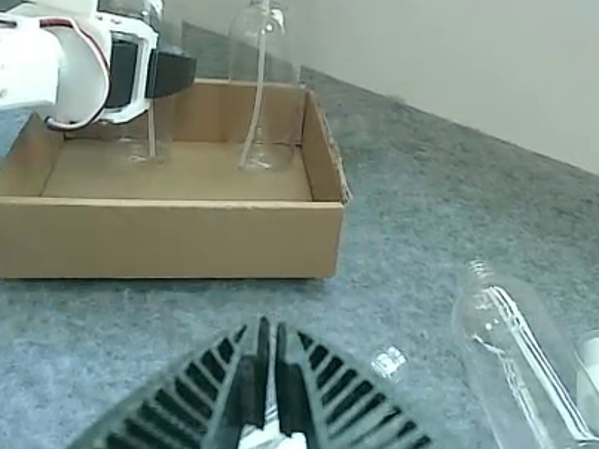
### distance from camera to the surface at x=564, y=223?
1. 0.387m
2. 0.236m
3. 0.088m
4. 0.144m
1.

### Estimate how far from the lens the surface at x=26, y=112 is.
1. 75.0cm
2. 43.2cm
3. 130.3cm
2.

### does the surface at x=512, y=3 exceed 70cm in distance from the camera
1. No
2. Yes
1.

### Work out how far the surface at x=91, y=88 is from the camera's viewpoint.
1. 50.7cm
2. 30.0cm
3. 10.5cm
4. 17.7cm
2.

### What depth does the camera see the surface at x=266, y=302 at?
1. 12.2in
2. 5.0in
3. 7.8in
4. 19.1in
1.

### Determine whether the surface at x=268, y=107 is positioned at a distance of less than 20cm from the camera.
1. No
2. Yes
1.

